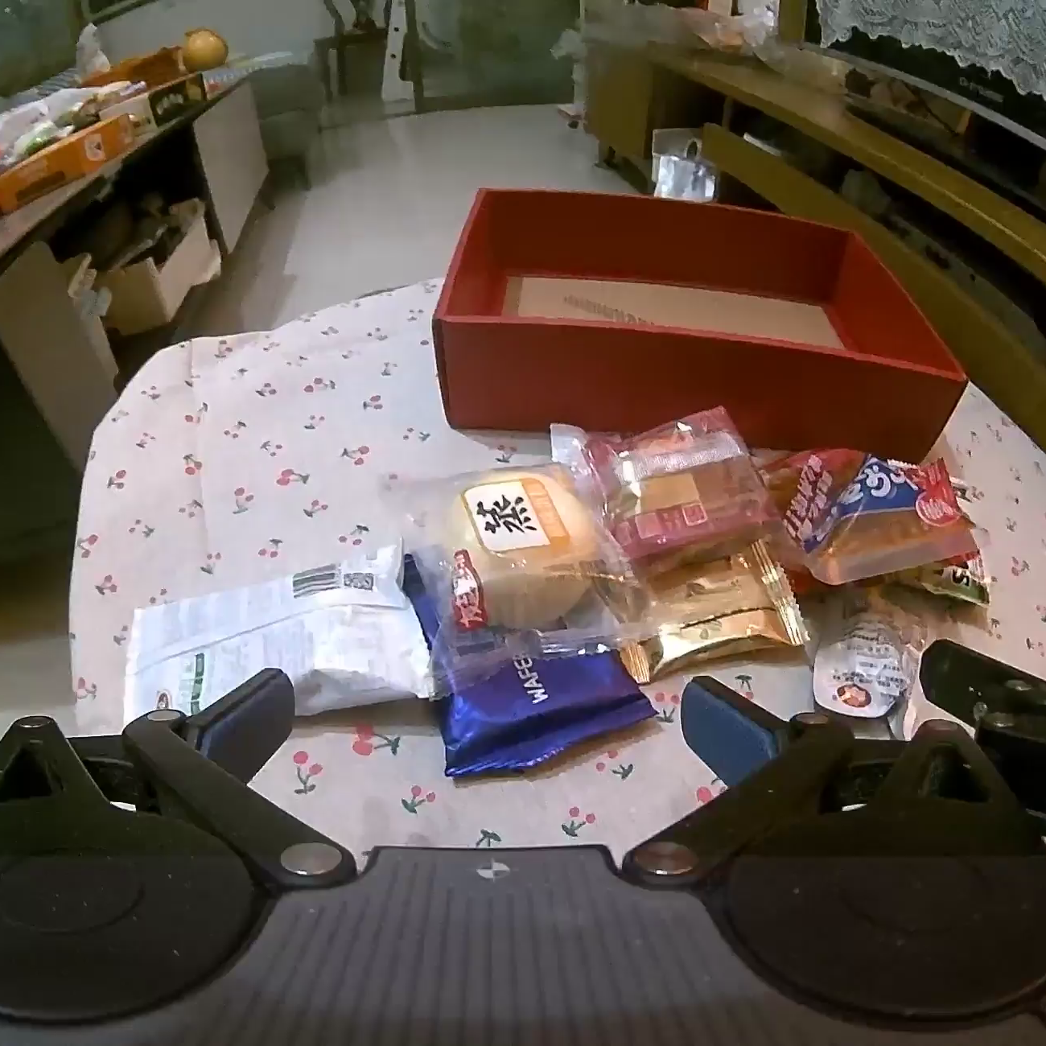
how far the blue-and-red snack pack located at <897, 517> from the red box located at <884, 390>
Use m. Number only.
0.109

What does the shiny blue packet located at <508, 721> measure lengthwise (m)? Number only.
0.073

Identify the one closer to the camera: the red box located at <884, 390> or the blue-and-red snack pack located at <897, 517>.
blue-and-red snack pack

